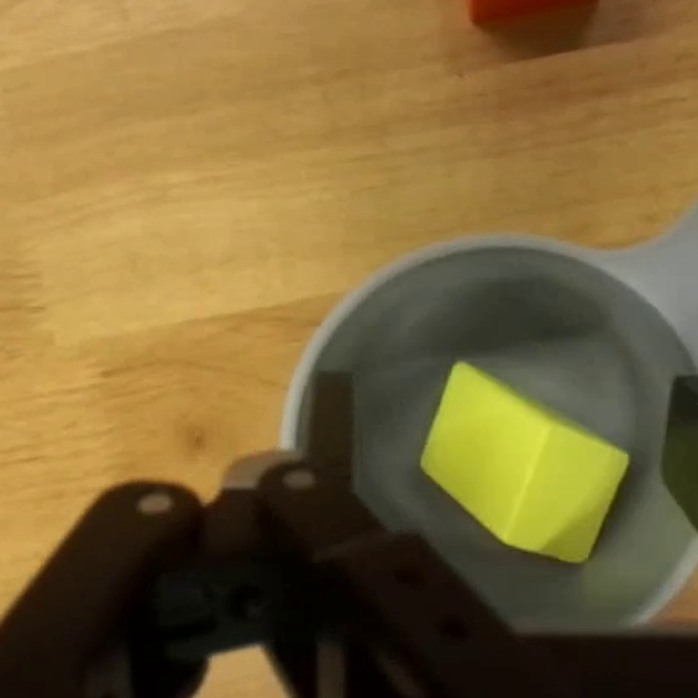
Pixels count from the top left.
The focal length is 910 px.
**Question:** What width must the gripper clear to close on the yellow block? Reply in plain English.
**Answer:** 1.1 inches wide.

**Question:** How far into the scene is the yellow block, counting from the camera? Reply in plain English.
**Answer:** Approximately 7.1 inches.

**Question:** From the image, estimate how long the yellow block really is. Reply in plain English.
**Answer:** It's 1.6 inches long.

